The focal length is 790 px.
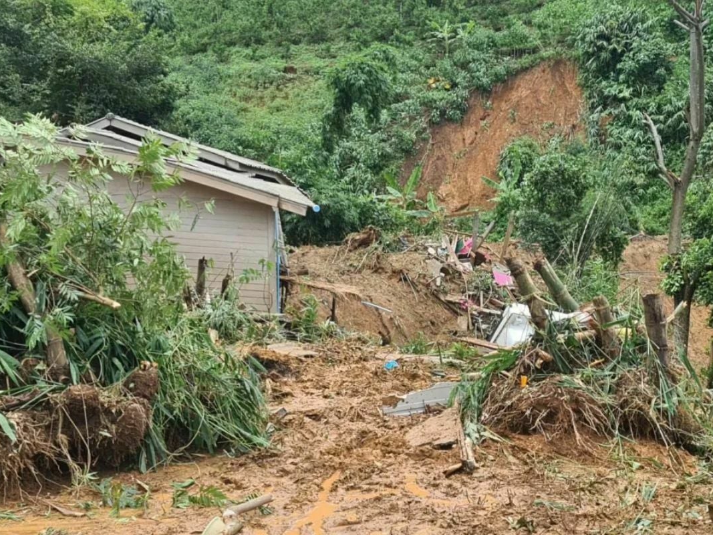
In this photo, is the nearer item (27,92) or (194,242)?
(194,242)

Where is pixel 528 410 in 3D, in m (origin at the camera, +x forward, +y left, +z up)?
(6.49, -1.42, -1.18)

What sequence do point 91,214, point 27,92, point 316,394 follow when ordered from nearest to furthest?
point 91,214 < point 316,394 < point 27,92

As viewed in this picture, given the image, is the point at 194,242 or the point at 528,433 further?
the point at 194,242

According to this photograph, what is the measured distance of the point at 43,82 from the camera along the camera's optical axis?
860 inches

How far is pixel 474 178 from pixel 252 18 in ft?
53.4

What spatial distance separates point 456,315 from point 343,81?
10862mm

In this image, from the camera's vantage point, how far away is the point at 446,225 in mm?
24597

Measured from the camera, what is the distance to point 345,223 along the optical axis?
20.9 m

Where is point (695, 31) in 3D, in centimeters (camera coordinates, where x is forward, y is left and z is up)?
(1255, -540, 376)

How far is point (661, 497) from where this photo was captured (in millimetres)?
5256

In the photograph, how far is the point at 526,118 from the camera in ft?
98.2

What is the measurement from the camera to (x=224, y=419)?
6.57 meters

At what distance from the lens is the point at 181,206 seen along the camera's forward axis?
686 centimetres

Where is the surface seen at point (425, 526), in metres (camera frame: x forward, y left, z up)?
(4.77, -0.42, -1.57)

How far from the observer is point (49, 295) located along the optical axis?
5978 millimetres

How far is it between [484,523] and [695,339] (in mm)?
15217

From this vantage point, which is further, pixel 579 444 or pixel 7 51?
pixel 7 51

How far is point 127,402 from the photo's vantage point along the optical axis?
5627 mm

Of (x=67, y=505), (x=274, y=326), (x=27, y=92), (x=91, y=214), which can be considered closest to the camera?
(x=67, y=505)

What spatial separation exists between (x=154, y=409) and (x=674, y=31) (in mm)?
28293

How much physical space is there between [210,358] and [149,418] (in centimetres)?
103

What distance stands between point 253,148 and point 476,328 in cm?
1276
